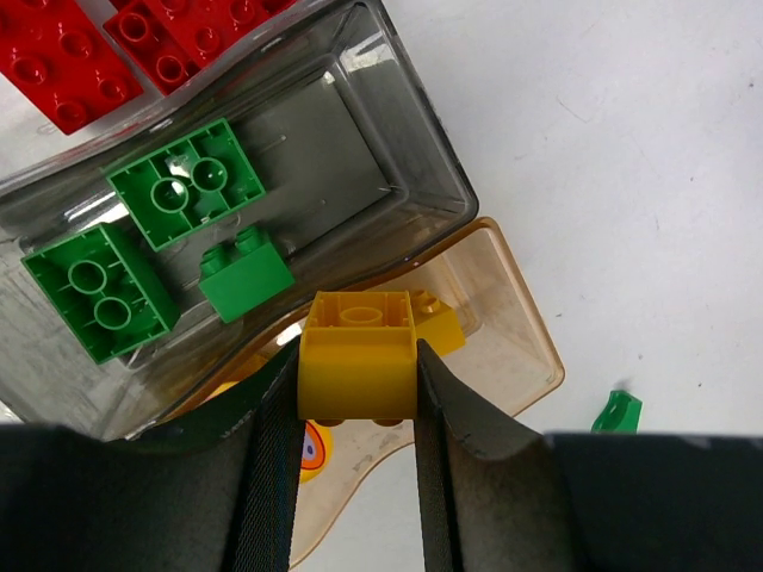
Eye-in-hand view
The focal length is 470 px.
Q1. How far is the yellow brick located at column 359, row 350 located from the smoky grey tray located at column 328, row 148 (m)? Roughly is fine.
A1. 0.11 meters

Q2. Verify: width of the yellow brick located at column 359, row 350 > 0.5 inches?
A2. yes

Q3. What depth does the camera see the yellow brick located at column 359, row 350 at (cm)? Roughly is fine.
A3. 12 centimeters

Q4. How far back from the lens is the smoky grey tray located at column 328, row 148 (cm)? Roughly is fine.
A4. 20 centimeters

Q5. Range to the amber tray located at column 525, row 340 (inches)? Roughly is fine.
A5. 8 inches

